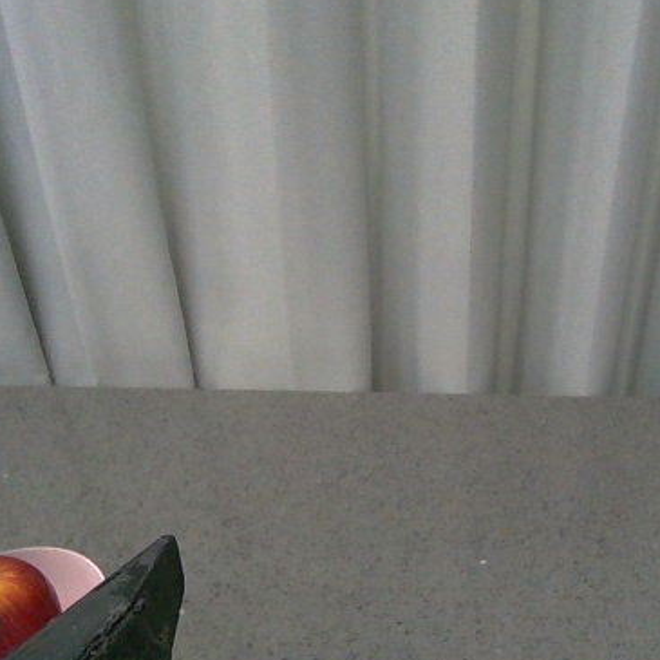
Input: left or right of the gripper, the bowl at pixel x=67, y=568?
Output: left
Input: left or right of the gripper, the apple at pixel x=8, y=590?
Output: left
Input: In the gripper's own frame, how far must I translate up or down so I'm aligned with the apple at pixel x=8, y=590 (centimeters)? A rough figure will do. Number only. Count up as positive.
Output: -21
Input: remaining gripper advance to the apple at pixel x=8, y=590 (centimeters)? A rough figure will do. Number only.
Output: 20
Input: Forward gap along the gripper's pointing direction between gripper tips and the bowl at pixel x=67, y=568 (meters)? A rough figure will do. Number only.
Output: 0.25
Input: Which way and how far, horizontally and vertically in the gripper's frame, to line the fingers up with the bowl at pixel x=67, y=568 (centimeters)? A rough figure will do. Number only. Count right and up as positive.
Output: (-22, -25)
